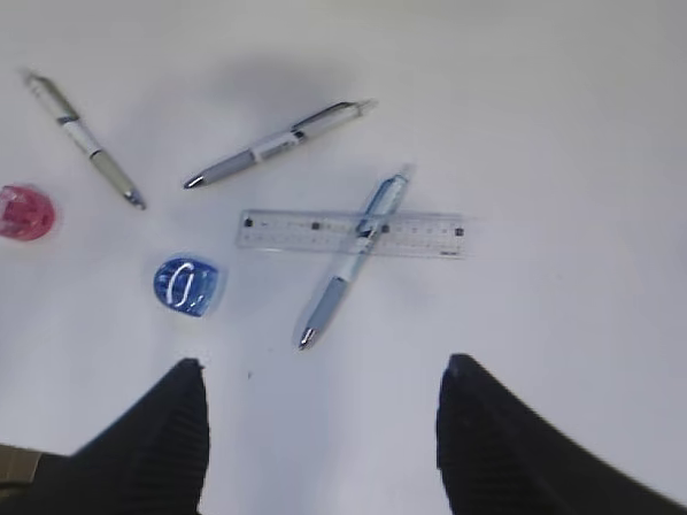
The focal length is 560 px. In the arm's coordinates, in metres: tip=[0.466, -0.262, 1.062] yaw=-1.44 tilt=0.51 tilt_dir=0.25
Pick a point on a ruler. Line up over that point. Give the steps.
Ruler: at (353, 235)
Going straight down, the gripper lands at: (337, 320)
Offset right in the image ≈ 0.012 m
Offset up in the image ≈ 0.060 m
Image right, in the arm's axes = (cos(yaw), sin(yaw)) = (cos(-1.44), sin(-1.44)) = (0.130, -0.991)
Image up, in the arm's axes = (-sin(yaw), cos(yaw)) = (0.991, 0.130)
Move = offset right × image right + offset up × image up = 0.012 × (0.130, -0.991) + 0.060 × (0.991, 0.130) = (0.061, -0.004) m
New position = tip + move = (0.466, -0.262) + (0.061, -0.004) = (0.527, -0.266) m
Length of the move = √(0.061² + (-0.004)²) = 0.061 m
Lined up before the move (within 0.02 m)? 0.061 ≥ 0.02, so no
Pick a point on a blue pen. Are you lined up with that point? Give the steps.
Blue pen: at (350, 259)
Going straight down, the gripper lands at: (337, 320)
Offset right in the image ≈ 0.010 m
Offset up in the image ≈ 0.043 m
Image right, in the arm's axes = (cos(yaw), sin(yaw)) = (cos(-1.44), sin(-1.44)) = (0.130, -0.991)
Image up, in the arm's axes = (-sin(yaw), cos(yaw)) = (0.991, 0.130)
Move = offset right × image right + offset up × image up = 0.010 × (0.130, -0.991) + 0.043 × (0.991, 0.130) = (0.044, -0.004) m
New position = tip + move = (0.466, -0.262) + (0.044, -0.004) = (0.510, -0.266) m
Length of the move = √(0.044² + (-0.004)²) = 0.044 m
Lined up (within 0.02 m)? 0.044 ≥ 0.02, so no
